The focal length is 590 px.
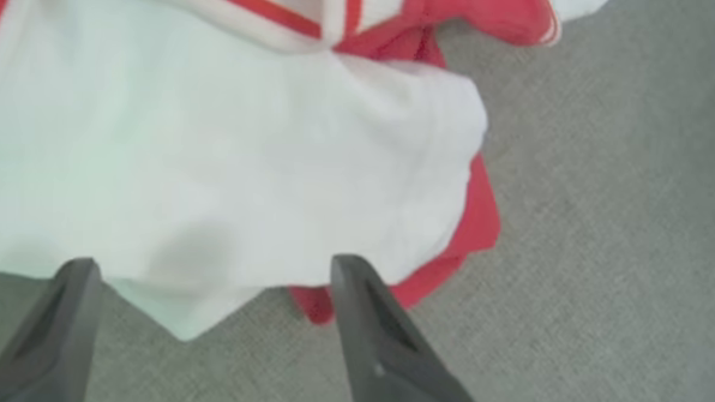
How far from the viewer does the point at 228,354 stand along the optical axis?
17.4 centimetres

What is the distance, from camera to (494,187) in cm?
22.6

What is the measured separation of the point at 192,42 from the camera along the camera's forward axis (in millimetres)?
130

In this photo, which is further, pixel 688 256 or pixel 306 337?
pixel 688 256

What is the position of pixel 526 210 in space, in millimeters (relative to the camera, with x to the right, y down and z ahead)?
(59, 3, 232)

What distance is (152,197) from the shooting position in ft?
0.446

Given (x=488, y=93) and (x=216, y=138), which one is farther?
(x=488, y=93)

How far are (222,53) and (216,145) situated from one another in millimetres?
22

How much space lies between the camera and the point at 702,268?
28.1cm

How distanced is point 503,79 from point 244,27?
0.129m

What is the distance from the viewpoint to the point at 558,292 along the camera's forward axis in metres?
0.237

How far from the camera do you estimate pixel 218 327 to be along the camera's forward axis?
0.568 feet

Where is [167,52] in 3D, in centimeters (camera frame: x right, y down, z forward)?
(-4.3, -3.4, 12.9)

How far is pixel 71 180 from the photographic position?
0.125m

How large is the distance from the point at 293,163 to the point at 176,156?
0.030 meters

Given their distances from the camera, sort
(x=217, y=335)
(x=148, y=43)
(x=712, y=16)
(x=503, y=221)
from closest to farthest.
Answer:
(x=148, y=43)
(x=217, y=335)
(x=503, y=221)
(x=712, y=16)

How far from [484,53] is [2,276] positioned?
18.1cm

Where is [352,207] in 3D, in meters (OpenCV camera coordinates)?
(-0.002, 0.002, 0.160)

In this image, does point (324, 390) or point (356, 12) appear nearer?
point (356, 12)

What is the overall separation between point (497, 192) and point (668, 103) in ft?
0.335

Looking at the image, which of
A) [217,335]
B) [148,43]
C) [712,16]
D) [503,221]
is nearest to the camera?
[148,43]

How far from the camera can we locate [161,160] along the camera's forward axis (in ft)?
0.444
